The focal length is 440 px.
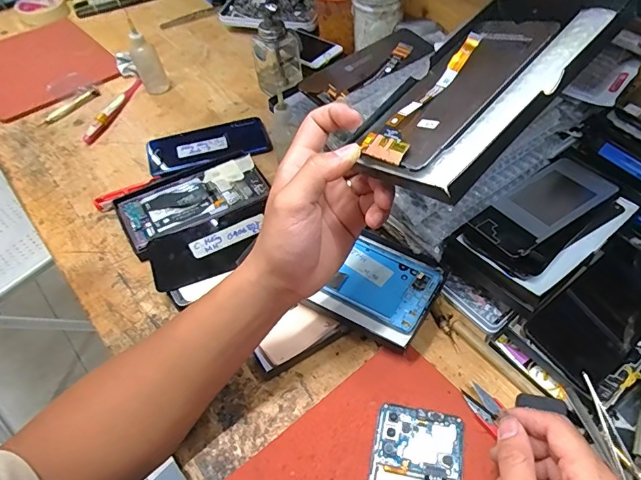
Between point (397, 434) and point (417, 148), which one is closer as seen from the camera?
point (417, 148)

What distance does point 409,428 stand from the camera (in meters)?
0.346

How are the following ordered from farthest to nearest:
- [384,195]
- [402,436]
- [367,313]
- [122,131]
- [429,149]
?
[122,131]
[367,313]
[402,436]
[384,195]
[429,149]

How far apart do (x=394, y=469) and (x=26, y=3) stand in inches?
36.73

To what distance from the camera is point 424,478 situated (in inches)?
12.63

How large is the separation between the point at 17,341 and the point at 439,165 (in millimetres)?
1230

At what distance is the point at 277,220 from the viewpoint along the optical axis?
11.42 inches

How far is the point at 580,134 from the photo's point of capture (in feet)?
1.482

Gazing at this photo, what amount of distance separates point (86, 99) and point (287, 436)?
57.1cm

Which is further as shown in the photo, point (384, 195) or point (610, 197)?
point (610, 197)

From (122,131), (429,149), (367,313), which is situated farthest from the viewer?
(122,131)

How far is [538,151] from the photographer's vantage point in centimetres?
42.5

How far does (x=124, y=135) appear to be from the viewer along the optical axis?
2.025ft

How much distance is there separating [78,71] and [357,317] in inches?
23.79

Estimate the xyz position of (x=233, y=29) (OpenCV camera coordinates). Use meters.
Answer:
(-0.144, -0.355, 0.774)

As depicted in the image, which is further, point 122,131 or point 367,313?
point 122,131

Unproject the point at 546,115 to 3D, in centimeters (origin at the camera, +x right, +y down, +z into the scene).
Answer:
(21.3, -11.6, 40.3)

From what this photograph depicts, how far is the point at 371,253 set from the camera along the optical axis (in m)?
0.445

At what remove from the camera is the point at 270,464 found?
13.43 inches

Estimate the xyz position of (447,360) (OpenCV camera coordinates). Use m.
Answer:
(0.118, 0.111, 0.393)

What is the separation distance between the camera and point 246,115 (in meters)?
0.636

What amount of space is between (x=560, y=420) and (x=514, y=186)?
234 millimetres

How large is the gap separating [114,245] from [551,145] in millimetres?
476
